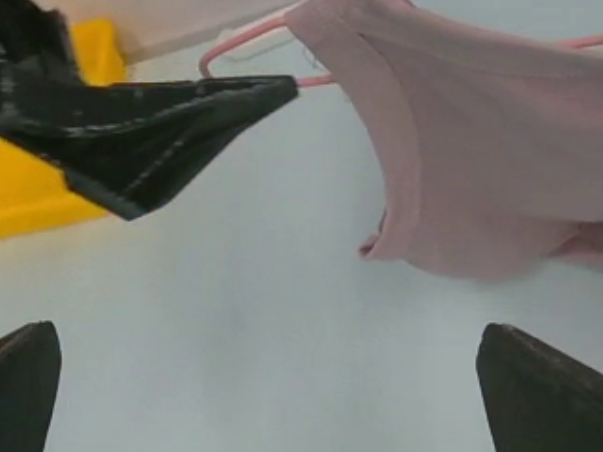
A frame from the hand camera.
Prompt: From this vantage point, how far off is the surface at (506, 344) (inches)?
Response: 5.2 in

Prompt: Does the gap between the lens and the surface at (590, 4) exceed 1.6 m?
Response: no

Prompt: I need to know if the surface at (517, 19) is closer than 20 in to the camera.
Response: no

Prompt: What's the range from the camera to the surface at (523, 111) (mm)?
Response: 326 mm

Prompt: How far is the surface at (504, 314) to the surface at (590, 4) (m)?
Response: 0.329 m

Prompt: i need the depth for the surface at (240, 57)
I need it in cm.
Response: 83.0 cm

